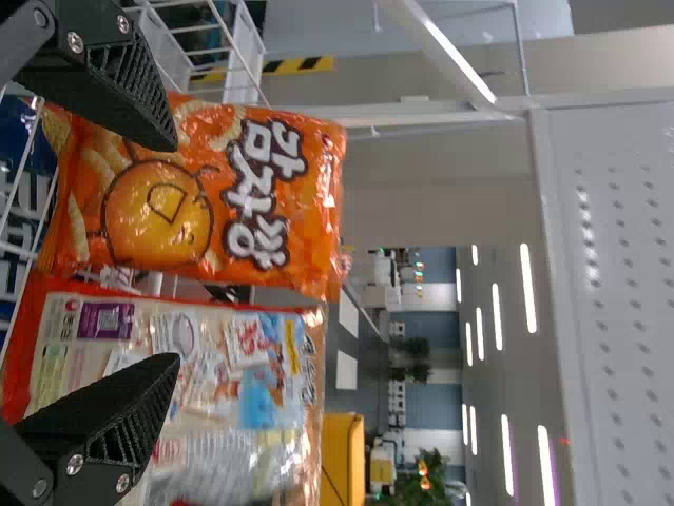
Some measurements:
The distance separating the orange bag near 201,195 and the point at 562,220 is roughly twenty-eight centimetres.
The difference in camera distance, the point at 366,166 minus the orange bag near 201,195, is one hundred forty-three centimetres.
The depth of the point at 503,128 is one hundred sixty-one centimetres.
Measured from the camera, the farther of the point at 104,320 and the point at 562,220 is the point at 562,220.
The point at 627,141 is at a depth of thirty-four centimetres.
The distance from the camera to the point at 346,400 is six hundred thirty-six centimetres.
